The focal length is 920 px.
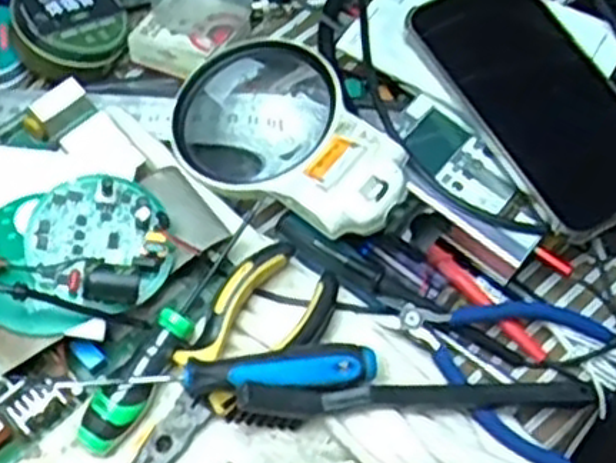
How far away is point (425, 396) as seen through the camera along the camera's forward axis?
1.475ft

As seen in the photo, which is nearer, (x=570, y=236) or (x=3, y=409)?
(x=3, y=409)

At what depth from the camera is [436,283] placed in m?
0.493

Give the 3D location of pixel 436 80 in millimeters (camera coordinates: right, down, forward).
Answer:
(70, -82, 506)

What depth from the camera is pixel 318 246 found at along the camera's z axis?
483 millimetres

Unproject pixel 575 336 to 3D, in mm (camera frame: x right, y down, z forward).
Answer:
(140, 55, 487)

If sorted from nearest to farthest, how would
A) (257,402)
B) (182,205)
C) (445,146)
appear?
1. (257,402)
2. (182,205)
3. (445,146)

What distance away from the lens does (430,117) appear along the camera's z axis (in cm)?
52.2

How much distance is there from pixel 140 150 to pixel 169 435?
0.152 meters

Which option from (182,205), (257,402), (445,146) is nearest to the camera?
(257,402)

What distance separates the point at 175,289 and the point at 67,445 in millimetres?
96

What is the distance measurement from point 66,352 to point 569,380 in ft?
0.838

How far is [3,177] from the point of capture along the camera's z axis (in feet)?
1.559

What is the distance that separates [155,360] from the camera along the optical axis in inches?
17.60

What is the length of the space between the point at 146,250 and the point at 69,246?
0.123 ft

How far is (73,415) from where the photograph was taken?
1.475ft

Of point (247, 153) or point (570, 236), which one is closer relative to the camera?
point (570, 236)

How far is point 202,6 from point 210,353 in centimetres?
22.3

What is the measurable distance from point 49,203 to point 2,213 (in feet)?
0.085

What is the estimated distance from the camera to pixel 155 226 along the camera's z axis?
0.457 metres

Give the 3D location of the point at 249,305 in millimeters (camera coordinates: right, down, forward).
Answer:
(-31, 39, 484)

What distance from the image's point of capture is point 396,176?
1.514 ft

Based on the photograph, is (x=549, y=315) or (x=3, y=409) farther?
(x=549, y=315)
